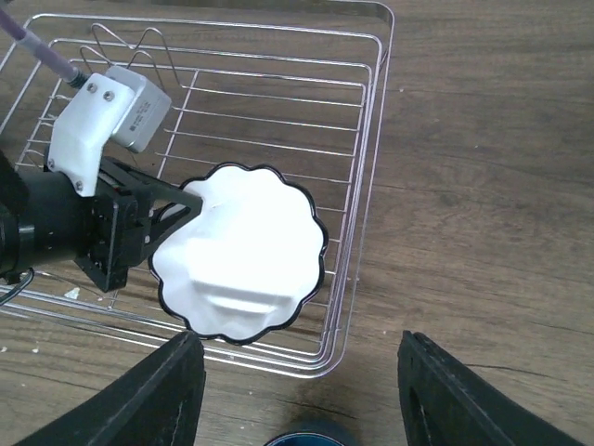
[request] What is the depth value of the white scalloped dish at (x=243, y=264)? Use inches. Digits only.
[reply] 12.0
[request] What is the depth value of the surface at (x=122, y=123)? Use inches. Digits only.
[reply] 8.3
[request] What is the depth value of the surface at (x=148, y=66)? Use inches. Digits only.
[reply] 18.1
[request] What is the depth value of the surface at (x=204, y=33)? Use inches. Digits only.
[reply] 18.7
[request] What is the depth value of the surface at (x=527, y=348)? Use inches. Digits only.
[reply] 12.0
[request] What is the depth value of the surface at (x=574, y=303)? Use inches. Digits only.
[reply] 12.3
